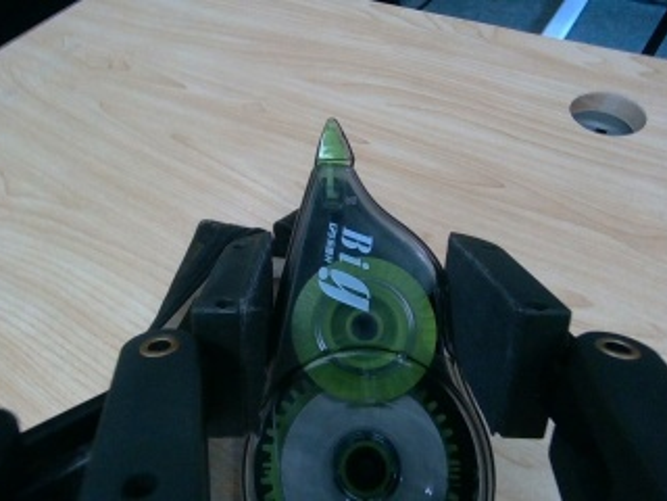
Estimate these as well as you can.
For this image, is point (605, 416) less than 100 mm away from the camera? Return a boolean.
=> True
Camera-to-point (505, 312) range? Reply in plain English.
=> About 72 mm.
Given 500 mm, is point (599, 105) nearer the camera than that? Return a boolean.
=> True
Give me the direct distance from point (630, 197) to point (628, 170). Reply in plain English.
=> Around 24 mm, point to point.
